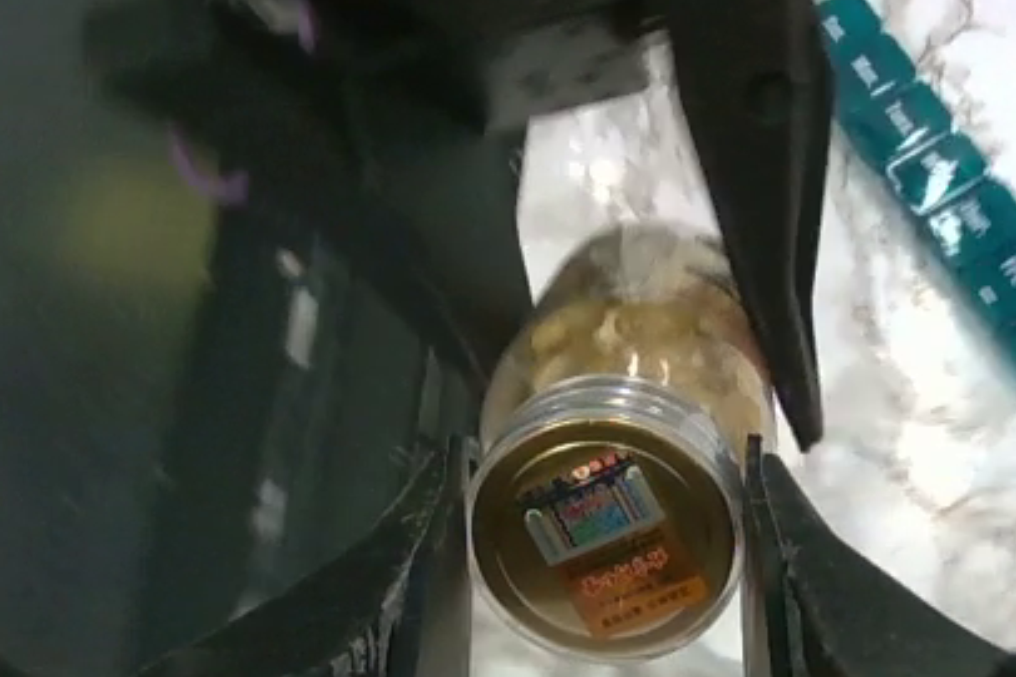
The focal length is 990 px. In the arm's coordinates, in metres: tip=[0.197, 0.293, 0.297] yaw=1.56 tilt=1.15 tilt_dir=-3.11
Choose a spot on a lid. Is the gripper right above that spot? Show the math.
Lid: pixel (603, 502)
Where the gripper would land: (616, 481)
Error right in the image ≈ 0.001 m
Error up in the image ≈ -0.005 m
Image right, in the arm's axes = (cos(yaw), sin(yaw)) = (cos(1.56), sin(1.56)) = (0.011, 1.000)
Image up, in the arm's axes = (-sin(yaw), cos(yaw)) = (-1.000, 0.011)
Move = error right × image right + error up × image up = 0.001 × (0.011, 1.000) + (-0.005) × (-1.000, 0.011) = (0.005, 0.001) m
New position = tip + move = (0.197, 0.293) + (0.005, 0.001) = (0.202, 0.294) m
Distance to move = √(0.005² + 0.001²) = 0.005 m
Lined up (within 0.02 m)? 0.005 < 0.02, so yes
